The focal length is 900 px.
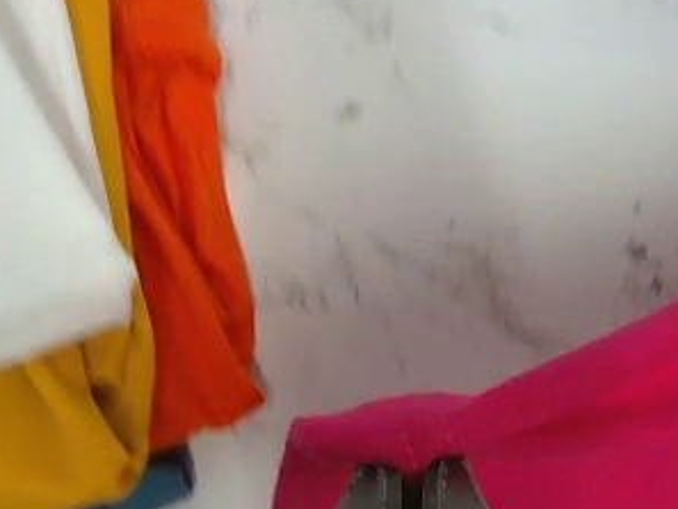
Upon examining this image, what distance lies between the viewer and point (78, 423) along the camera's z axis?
265mm

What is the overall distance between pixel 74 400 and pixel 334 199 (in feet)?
0.462

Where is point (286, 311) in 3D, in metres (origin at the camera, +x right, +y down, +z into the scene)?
(-0.020, 0.023, 0.355)

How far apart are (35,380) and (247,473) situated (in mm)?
102

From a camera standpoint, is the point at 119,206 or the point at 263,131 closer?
the point at 119,206

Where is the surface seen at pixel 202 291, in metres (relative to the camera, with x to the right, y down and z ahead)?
(-0.048, 0.014, 0.324)

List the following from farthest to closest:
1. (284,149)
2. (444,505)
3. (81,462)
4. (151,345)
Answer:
(284,149) > (151,345) > (81,462) > (444,505)

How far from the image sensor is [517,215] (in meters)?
0.367

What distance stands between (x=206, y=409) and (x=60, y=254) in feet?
0.289

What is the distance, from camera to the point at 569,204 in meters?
0.369

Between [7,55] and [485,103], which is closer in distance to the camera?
[7,55]

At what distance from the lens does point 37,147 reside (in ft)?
0.879

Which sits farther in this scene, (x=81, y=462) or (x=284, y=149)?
(x=284, y=149)

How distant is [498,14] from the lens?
0.389 metres

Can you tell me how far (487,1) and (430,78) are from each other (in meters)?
0.044

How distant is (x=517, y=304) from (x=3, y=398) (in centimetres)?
19.4

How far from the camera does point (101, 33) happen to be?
0.314 m

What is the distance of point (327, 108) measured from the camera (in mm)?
376

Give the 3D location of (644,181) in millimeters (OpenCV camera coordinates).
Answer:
(129, -31, 373)

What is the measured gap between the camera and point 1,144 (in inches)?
10.42

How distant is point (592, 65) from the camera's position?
0.385m

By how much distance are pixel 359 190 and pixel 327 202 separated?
0.014 meters

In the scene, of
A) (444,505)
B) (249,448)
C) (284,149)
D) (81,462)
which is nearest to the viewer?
(444,505)
